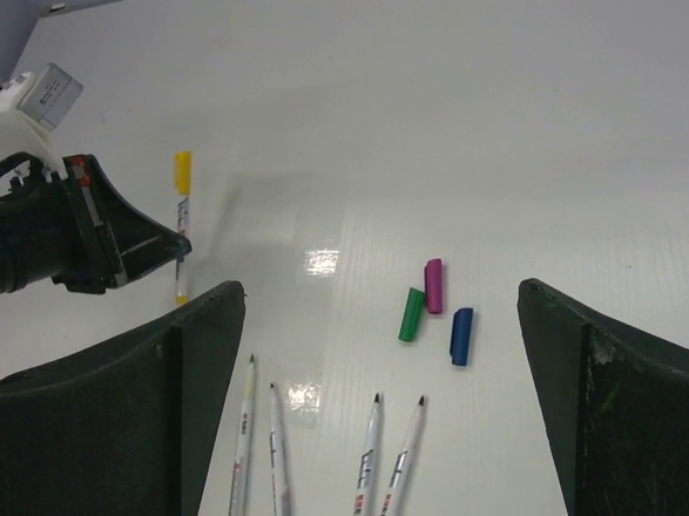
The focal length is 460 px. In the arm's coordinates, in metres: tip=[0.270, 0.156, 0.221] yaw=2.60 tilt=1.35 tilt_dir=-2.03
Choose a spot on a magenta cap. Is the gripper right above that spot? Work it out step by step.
Magenta cap: at (434, 269)
Spot straight below the gripper: (476, 380)
Gap right in the picture ≈ -0.023 m
Gap up in the picture ≈ 0.082 m
Picture right, in the arm's axes = (cos(yaw), sin(yaw)) = (cos(2.60), sin(2.60)) = (-0.857, 0.516)
Picture up, in the arm's axes = (-sin(yaw), cos(yaw)) = (-0.516, -0.857)
Move = gap right · picture right + gap up · picture up = -0.023 · (-0.857, 0.516) + 0.082 · (-0.516, -0.857) = (-0.023, -0.082) m
New position = tip + move = (0.270, 0.156) + (-0.023, -0.082) = (0.247, 0.074) m
Distance to move = √((-0.023)² + (-0.082)²) = 0.085 m
Lined up (within 0.02 m)? 0.085 ≥ 0.02, so no
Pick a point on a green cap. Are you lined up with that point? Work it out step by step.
Green cap: at (416, 299)
Spot straight below the gripper: (476, 380)
Gap right in the picture ≈ -0.038 m
Gap up in the picture ≈ 0.060 m
Picture right, in the arm's axes = (cos(yaw), sin(yaw)) = (cos(2.60), sin(2.60)) = (-0.857, 0.516)
Picture up, in the arm's axes = (-sin(yaw), cos(yaw)) = (-0.516, -0.857)
Move = gap right · picture right + gap up · picture up = -0.038 · (-0.857, 0.516) + 0.060 · (-0.516, -0.857) = (0.002, -0.071) m
New position = tip + move = (0.270, 0.156) + (0.002, -0.071) = (0.272, 0.085) m
Distance to move = √(0.002² + (-0.071)²) = 0.071 m
Lined up (within 0.02 m)? 0.071 ≥ 0.02, so no
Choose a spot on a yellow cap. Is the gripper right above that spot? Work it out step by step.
Yellow cap: at (183, 158)
Spot straight below the gripper: (476, 380)
Gap right in the picture ≈ -0.251 m
Gap up in the picture ≈ 0.207 m
Picture right, in the arm's axes = (cos(yaw), sin(yaw)) = (cos(2.60), sin(2.60)) = (-0.857, 0.516)
Picture up, in the arm's axes = (-sin(yaw), cos(yaw)) = (-0.516, -0.857)
Move = gap right · picture right + gap up · picture up = -0.251 · (-0.857, 0.516) + 0.207 · (-0.516, -0.857) = (0.108, -0.307) m
New position = tip + move = (0.270, 0.156) + (0.108, -0.307) = (0.378, -0.151) m
Distance to move = √(0.108² + (-0.307)²) = 0.325 m
Lined up (within 0.02 m)? 0.325 ≥ 0.02, so no
